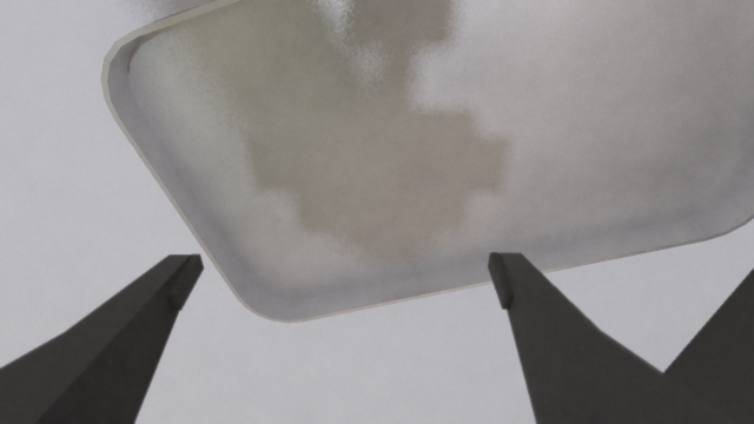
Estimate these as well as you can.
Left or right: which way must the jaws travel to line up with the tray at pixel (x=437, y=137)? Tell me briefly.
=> right
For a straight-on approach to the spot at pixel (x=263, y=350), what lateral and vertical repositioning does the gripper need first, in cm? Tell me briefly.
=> Go 7.2 cm left and 17.6 cm down.
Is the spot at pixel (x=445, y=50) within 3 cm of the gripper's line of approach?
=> No.
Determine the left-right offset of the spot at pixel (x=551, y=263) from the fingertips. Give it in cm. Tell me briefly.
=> Roughly 10.1 cm right.
